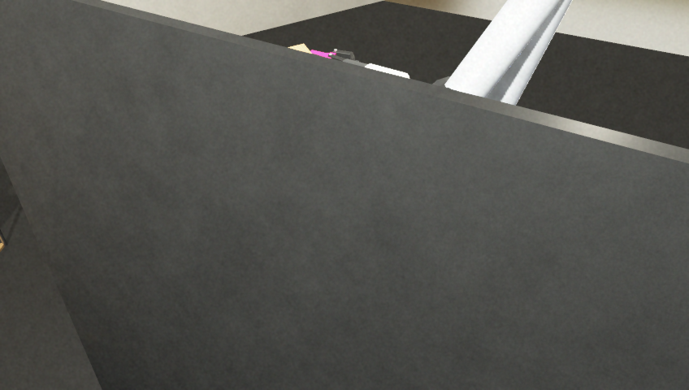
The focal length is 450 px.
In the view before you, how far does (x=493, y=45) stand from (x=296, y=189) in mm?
317

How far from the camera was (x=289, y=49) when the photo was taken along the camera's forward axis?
37.4 cm

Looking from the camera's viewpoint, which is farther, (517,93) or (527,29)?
(517,93)

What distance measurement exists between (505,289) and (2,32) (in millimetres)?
665

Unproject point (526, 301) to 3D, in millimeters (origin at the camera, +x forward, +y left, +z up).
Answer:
(346, -139, -81)

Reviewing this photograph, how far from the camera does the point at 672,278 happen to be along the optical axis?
11.05 inches

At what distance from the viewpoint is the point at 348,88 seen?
341 millimetres

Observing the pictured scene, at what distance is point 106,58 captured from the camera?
486 millimetres

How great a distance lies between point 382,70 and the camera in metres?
0.62

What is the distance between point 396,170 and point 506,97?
35.4cm

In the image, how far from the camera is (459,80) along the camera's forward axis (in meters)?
0.57

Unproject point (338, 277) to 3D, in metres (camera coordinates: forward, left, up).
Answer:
(0.452, 0.006, -0.082)

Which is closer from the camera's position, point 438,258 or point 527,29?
point 438,258

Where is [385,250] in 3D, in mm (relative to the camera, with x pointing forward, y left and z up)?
(400, -36, -49)

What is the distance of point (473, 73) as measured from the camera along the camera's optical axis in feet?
1.85

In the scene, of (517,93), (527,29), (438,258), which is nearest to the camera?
(438,258)

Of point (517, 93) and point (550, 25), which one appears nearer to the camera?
point (550, 25)

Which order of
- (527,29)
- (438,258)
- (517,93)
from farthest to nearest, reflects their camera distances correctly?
1. (517,93)
2. (527,29)
3. (438,258)

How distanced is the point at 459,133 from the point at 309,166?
14.2 cm

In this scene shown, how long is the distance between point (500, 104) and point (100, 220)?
621 mm

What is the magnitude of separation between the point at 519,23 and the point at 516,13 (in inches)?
0.52

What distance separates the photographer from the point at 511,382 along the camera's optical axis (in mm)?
394

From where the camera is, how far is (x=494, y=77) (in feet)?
1.86
